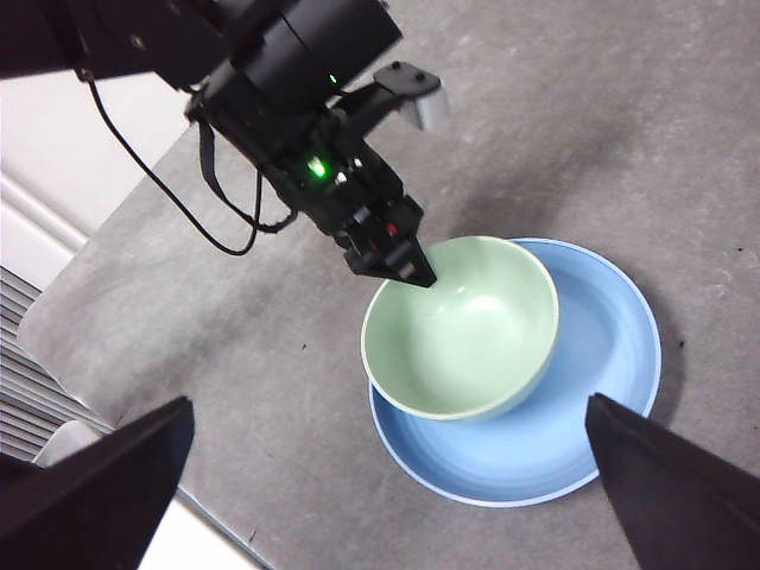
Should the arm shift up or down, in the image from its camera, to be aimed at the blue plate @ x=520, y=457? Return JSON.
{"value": "down"}

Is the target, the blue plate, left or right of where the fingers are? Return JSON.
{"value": "right"}

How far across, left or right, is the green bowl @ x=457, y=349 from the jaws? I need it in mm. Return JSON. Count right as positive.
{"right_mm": 50}

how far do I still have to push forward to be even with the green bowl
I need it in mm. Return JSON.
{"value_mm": 245}

